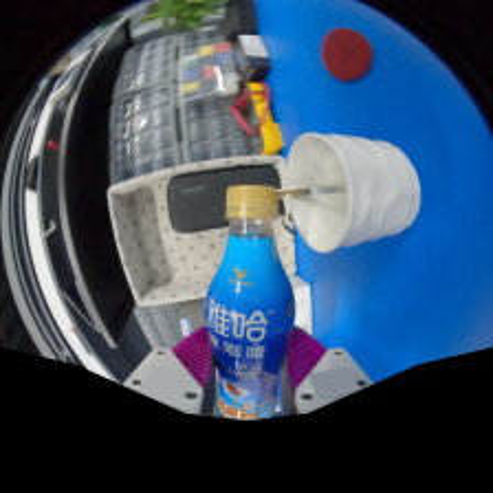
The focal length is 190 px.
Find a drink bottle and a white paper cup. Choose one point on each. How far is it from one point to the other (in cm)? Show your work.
Drink bottle: pixel (247, 309), depth ≈ 8.4 cm
White paper cup: pixel (353, 190), depth ≈ 8.5 cm
Offset across the image ≈ 7.9 cm
Depth offset = 8.5 - 8.4 = 0.1 cm
Distance = √(offset across the image² + depth offset²) = √(7.9² + 0.1²) = 7.9 cm
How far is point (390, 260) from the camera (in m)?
0.164
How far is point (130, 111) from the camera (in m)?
0.323
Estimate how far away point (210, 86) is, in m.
0.317
